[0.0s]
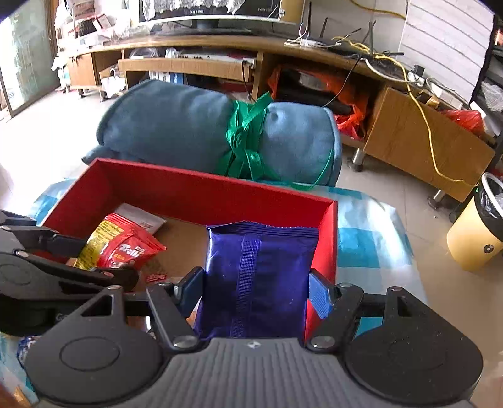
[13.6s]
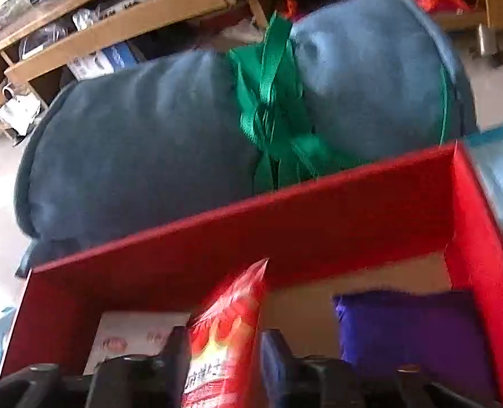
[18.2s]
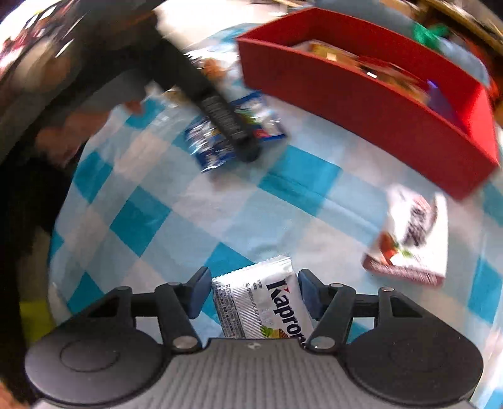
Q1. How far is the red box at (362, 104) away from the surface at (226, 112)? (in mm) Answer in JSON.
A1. {"answer_mm": 131}

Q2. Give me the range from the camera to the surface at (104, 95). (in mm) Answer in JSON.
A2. {"answer_mm": 107}

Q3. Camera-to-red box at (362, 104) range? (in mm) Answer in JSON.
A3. {"answer_mm": 176}

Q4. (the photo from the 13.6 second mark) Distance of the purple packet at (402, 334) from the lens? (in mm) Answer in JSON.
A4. {"answer_mm": 177}

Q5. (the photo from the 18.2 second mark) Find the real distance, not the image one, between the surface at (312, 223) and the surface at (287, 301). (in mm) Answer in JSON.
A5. {"answer_mm": 74}

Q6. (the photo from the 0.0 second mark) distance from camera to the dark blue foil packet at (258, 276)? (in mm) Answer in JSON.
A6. {"answer_mm": 129}

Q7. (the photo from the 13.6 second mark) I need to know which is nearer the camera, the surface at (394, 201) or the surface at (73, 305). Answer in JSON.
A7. {"answer": "surface at (394, 201)"}

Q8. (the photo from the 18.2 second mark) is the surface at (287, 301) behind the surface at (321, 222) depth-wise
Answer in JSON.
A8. {"answer": false}

